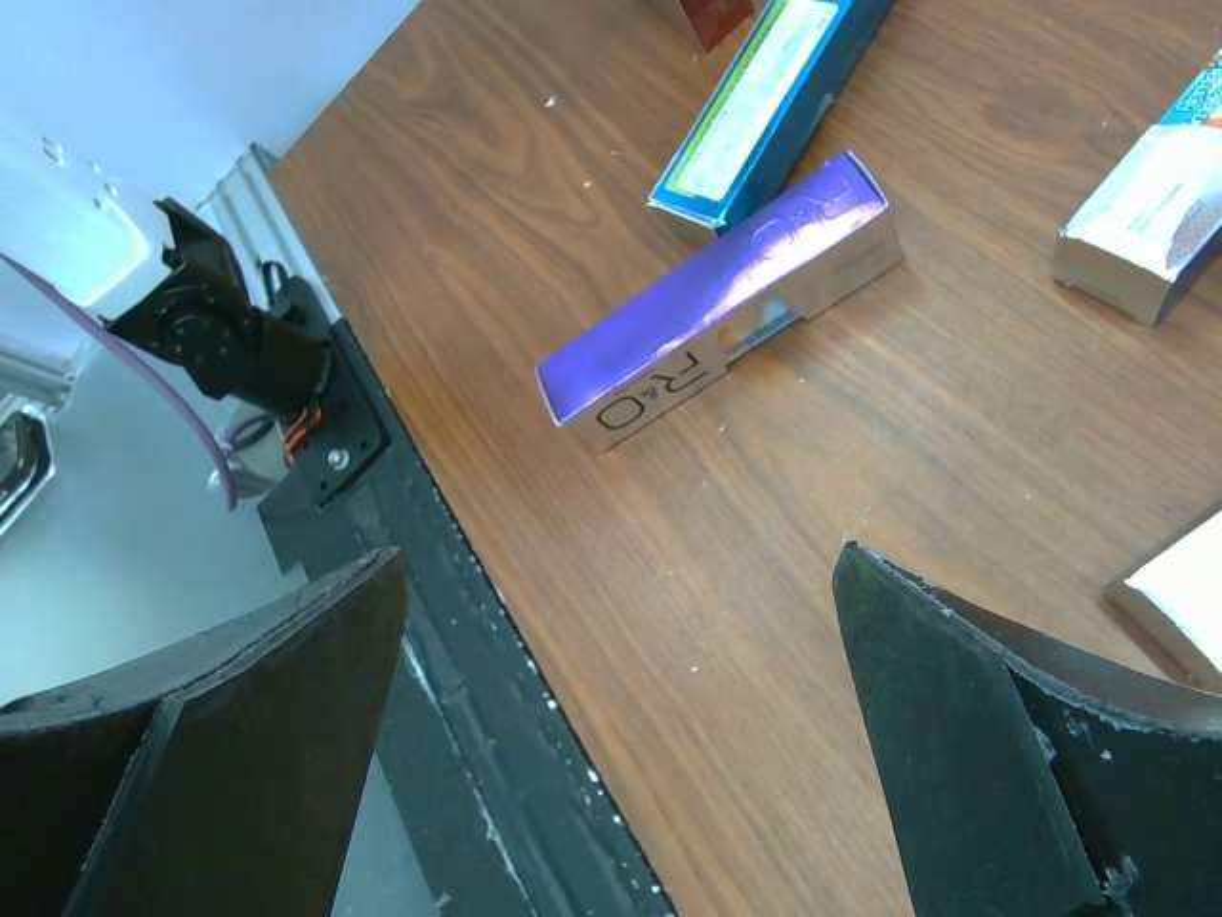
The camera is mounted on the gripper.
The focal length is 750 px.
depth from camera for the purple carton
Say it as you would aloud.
thirty-five centimetres
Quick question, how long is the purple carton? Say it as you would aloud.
nineteen centimetres
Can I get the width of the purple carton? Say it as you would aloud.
five centimetres
